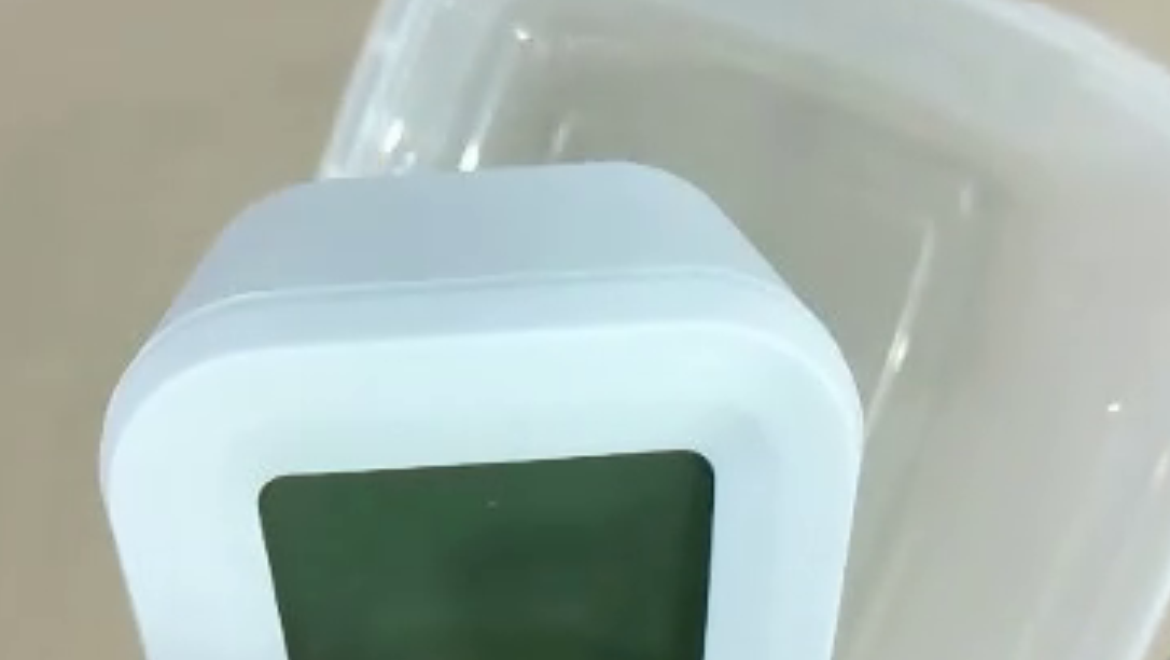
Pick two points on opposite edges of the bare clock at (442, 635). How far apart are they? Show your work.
Physical size ≈ 6.1 cm
Endpoints: (142, 640), (831, 629)
Apparent size = √((831 − 142)² + (640 − 629)²) = 689 px
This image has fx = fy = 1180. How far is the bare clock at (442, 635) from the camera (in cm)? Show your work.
Depth = focal length × physical size / apparent size = 1180 × 6.1 / 689 = 10.4 cm
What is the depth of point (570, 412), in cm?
9.1
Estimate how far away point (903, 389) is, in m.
0.336
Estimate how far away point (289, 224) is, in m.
0.112
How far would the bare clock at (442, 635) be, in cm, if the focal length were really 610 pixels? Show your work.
Depth = focal length × physical size / apparent size = 610 × 6.1 / 689 = 5.4 cm
